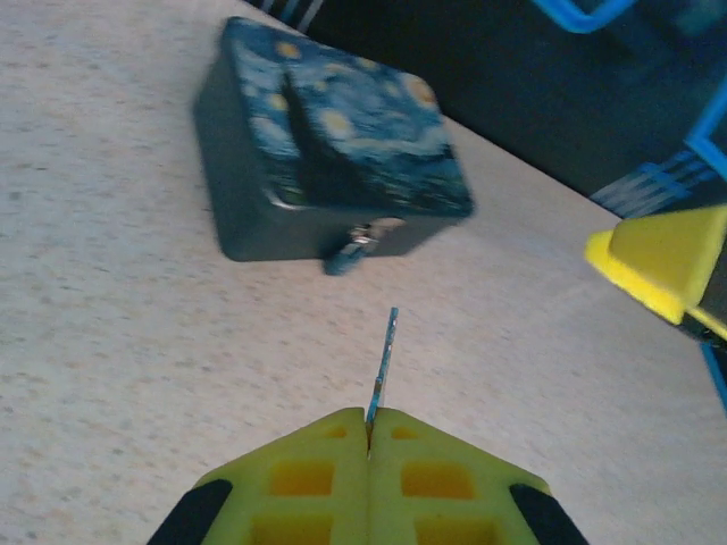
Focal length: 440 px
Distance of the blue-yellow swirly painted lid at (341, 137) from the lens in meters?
0.269 m
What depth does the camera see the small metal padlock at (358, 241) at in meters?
0.293 m
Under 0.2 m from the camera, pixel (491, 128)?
No
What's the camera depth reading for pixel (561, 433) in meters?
0.406 m
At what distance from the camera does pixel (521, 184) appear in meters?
0.557 m
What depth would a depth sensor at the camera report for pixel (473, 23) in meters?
0.425 m
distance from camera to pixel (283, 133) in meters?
0.242 m
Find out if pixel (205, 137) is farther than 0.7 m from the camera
No
